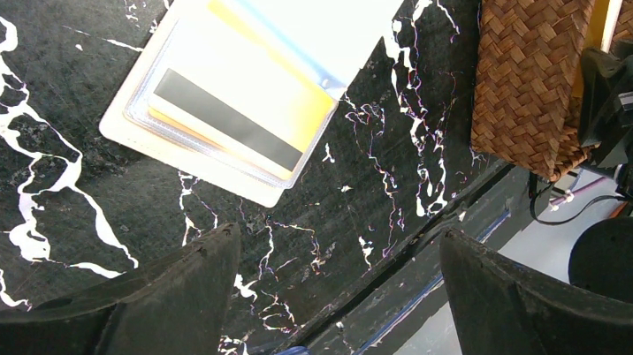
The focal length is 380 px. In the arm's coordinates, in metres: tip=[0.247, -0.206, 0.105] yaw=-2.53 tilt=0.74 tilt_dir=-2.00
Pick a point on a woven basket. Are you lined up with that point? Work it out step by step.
Woven basket: at (537, 4)
Spot straight below the gripper: (250, 163)
Offset right in the image ≈ 0.191 m
Offset up in the image ≈ 0.070 m
Image right, in the arm's axes = (cos(yaw), sin(yaw)) = (cos(-2.53), sin(-2.53)) = (-0.819, -0.574)
Image up, in the arm's axes = (-sin(yaw), cos(yaw)) = (0.574, -0.819)
Move = offset right × image right + offset up × image up = 0.191 × (-0.819, -0.574) + 0.070 × (0.574, -0.819) = (-0.116, -0.167) m
Goal = tip + move = (0.247, -0.206) + (-0.116, -0.167) = (0.131, -0.373) m
Length of the move = √((-0.116)² + (-0.167)²) = 0.203 m
Lined up (within 0.02 m)? 0.203 ≥ 0.02, so no
